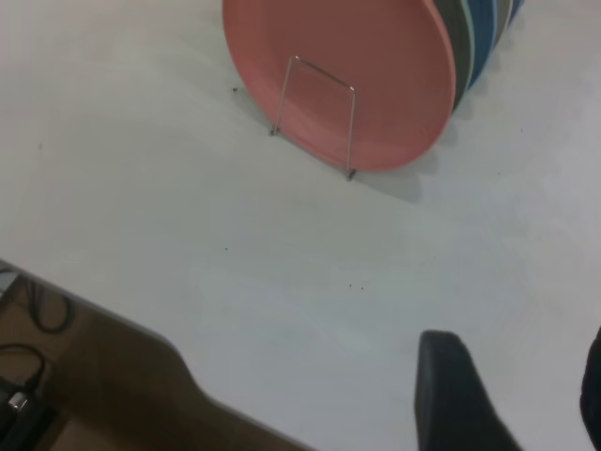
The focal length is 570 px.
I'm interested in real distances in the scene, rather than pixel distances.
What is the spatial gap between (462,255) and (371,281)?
0.082m

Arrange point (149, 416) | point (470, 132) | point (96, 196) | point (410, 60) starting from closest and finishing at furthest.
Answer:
1. point (410, 60)
2. point (96, 196)
3. point (470, 132)
4. point (149, 416)

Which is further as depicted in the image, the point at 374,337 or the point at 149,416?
the point at 149,416

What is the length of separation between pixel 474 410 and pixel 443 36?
322 mm

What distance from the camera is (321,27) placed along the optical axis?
0.447m

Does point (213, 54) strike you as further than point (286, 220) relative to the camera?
Yes

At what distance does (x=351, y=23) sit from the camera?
0.428 metres

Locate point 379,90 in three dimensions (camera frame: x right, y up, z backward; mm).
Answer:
(67, 112, -459)

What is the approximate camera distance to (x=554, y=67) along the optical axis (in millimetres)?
590

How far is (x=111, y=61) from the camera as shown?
552 mm

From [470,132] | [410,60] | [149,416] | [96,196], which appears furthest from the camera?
[149,416]

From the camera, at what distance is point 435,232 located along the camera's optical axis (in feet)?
1.590

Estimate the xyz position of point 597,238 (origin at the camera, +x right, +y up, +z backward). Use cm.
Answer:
(25.8, -0.7, -49.3)

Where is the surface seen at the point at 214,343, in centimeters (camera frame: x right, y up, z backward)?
(-6.0, -8.4, -42.6)

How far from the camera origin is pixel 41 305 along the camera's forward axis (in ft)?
4.225

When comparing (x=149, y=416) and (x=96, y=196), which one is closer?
(x=96, y=196)

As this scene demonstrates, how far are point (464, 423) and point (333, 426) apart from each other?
0.331 metres

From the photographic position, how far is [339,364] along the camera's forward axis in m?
0.424

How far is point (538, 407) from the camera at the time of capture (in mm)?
419

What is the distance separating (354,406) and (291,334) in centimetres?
6.9

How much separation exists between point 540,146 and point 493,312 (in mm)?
182

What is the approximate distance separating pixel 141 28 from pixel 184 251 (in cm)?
25.6

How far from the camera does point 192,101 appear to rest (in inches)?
21.08
